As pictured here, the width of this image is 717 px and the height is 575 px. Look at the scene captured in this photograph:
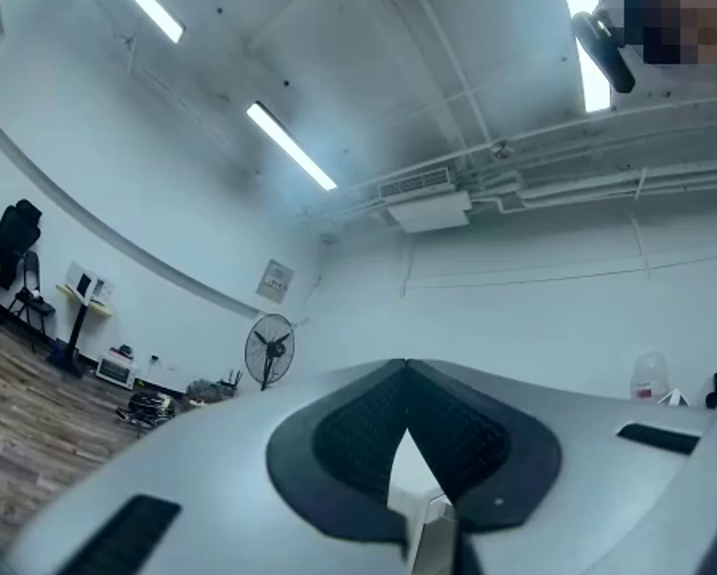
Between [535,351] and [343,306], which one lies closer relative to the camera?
[535,351]

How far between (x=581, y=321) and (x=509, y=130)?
6.849 ft

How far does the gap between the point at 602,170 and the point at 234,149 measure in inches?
194.95

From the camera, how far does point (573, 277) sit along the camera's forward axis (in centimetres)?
173.2

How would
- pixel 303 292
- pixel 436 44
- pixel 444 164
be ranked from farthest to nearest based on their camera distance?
pixel 303 292 → pixel 444 164 → pixel 436 44

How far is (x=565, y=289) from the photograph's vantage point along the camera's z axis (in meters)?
1.762

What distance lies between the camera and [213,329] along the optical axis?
3.227m

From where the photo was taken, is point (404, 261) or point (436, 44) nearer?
point (436, 44)

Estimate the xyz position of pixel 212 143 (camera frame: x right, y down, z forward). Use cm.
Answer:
(-215.2, -188.0, 286.5)

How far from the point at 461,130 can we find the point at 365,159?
1280 mm

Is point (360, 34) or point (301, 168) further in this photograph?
point (301, 168)

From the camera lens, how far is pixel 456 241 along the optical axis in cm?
279.8

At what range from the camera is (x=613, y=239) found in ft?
4.973

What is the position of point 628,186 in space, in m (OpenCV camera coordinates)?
(2.330, -0.785, 1.166)

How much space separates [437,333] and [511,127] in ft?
7.877

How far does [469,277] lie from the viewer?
2506mm

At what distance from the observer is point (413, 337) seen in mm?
2703

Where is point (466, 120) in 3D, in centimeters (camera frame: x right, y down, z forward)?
(107.6, -172.6, 194.7)

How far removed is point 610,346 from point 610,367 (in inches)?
6.98

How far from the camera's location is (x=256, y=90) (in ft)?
7.211

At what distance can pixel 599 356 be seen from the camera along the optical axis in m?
1.404

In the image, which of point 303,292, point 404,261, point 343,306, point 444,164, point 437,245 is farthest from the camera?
point 303,292

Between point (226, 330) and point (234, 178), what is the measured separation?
2.129m
